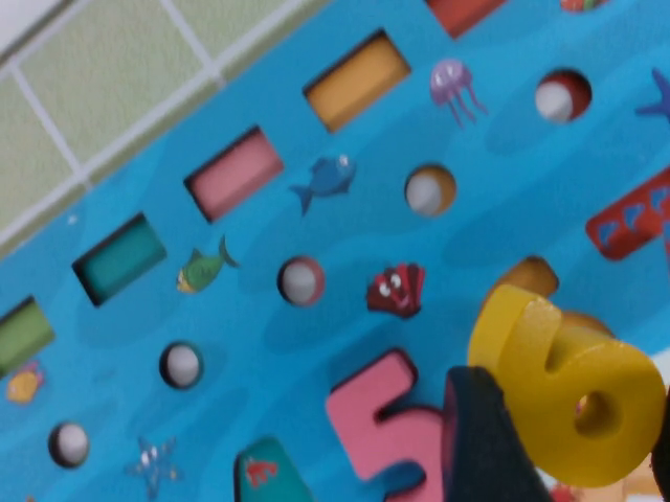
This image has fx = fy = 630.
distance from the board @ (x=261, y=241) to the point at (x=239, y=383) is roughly 3.5 cm
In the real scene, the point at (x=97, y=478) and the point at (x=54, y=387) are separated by 2.6 cm, point to point.
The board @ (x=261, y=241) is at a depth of 15.6 cm.
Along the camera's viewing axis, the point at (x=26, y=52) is 17.9 cm out.
